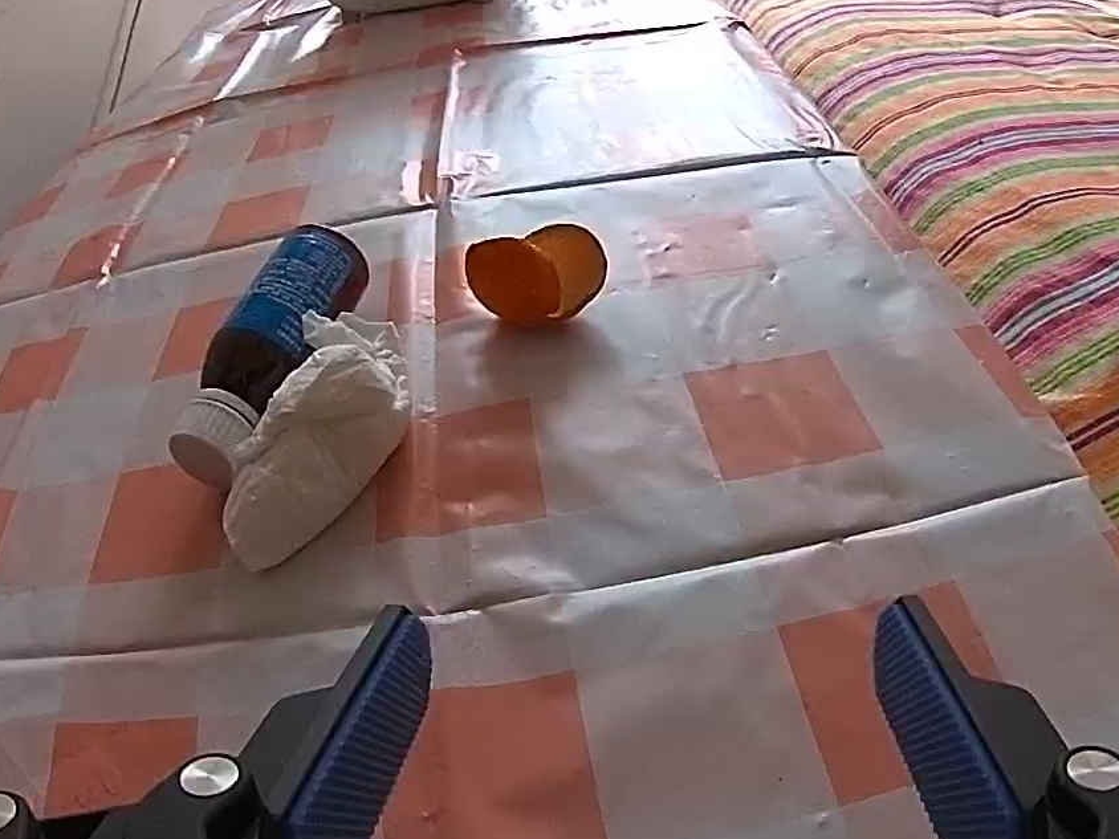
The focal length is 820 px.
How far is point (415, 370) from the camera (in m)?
0.309
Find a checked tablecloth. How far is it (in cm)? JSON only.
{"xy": [601, 430], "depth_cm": 28.2}
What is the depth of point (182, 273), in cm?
37.6
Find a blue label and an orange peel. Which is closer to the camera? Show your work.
Blue label: pixel (276, 330), depth: about 27.2 cm
Orange peel: pixel (537, 277), depth: about 30.6 cm
Depths: 27.2 < 30.6
Answer: blue label
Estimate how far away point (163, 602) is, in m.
0.229
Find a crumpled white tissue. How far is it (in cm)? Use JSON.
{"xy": [322, 449], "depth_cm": 24.7}
